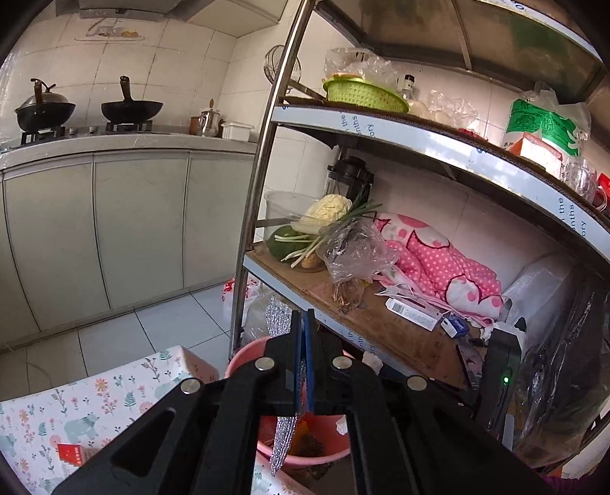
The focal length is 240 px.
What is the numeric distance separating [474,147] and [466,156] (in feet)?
0.074

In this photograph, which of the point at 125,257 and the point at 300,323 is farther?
the point at 125,257

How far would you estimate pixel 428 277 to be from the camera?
0.613 m

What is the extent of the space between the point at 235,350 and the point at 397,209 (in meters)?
0.746

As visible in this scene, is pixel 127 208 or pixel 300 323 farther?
pixel 127 208

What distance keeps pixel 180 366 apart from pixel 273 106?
1.855 feet

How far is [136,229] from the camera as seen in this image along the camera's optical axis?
764 mm

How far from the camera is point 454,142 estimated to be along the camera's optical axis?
29.1 centimetres

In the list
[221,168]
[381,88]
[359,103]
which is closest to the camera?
[381,88]

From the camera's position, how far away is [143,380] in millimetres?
243

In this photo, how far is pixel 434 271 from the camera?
58.5 cm

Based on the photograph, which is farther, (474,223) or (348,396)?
(474,223)

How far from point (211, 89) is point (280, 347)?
5.395 ft

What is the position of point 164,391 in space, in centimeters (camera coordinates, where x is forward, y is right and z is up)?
(24.7, -19.8, -19.9)

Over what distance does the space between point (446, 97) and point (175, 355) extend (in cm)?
95.1

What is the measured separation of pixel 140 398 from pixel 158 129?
4.570ft

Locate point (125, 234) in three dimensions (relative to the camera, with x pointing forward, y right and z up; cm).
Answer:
(73.1, -69.4, 5.7)

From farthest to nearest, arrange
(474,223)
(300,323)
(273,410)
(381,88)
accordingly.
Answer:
(474,223) > (381,88) > (300,323) > (273,410)

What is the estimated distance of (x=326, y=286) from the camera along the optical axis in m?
0.555

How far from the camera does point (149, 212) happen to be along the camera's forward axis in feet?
2.575

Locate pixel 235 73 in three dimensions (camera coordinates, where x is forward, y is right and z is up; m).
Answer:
(1.150, -0.424, 1.089)

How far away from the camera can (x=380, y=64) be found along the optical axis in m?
0.345

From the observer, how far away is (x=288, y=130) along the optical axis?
0.985 metres
